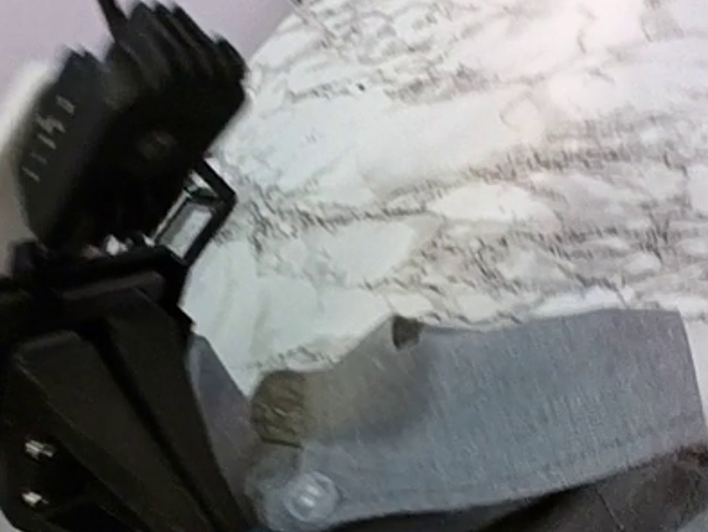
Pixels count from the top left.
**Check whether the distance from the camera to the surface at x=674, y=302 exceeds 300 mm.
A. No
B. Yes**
A

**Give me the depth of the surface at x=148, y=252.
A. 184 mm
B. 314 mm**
A

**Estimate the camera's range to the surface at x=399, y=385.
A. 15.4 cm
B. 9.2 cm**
A

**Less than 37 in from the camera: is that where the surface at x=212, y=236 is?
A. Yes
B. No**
A

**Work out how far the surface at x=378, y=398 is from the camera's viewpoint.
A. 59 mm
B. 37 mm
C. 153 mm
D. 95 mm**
C

